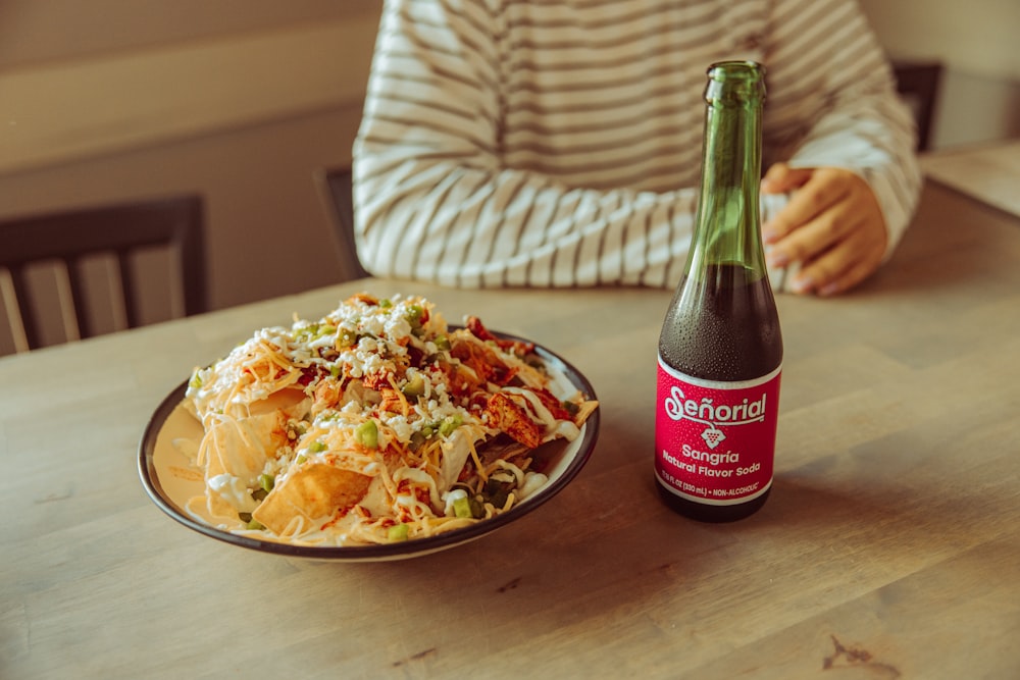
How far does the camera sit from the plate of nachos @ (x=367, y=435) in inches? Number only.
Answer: 26.7
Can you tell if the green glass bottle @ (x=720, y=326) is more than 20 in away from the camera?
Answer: Yes.
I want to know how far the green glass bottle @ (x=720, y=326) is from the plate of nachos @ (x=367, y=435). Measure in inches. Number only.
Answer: 7.2
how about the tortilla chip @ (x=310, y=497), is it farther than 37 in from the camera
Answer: No.
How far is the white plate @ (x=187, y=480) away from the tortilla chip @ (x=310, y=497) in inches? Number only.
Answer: 3.1
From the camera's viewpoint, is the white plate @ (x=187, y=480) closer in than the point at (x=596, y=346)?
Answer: Yes.
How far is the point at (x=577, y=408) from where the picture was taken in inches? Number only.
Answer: 29.3
